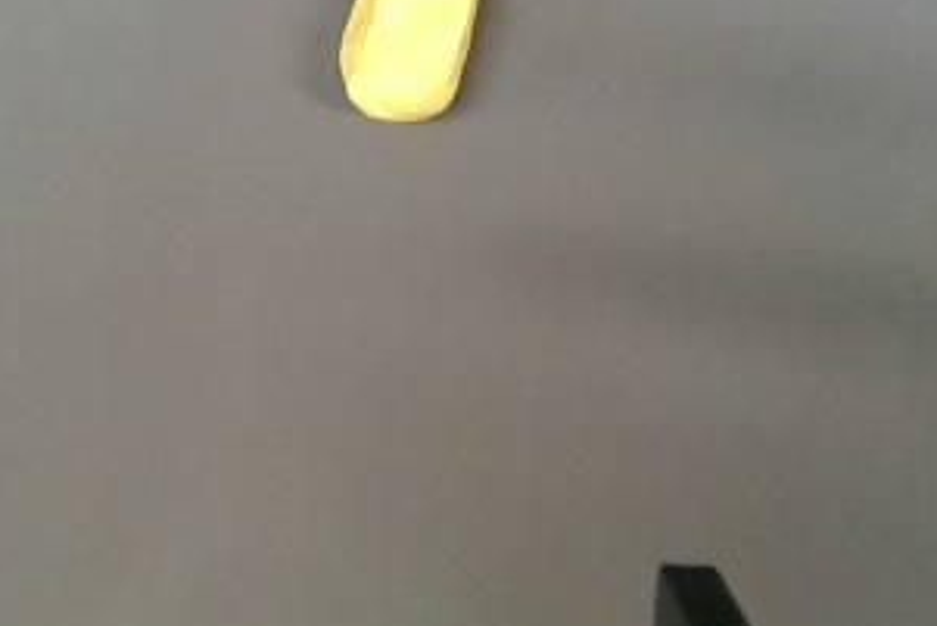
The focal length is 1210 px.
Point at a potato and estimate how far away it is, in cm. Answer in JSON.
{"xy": [409, 23], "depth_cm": 55.0}
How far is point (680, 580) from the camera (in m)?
0.145
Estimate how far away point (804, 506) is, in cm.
64.1
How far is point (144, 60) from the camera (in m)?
0.610
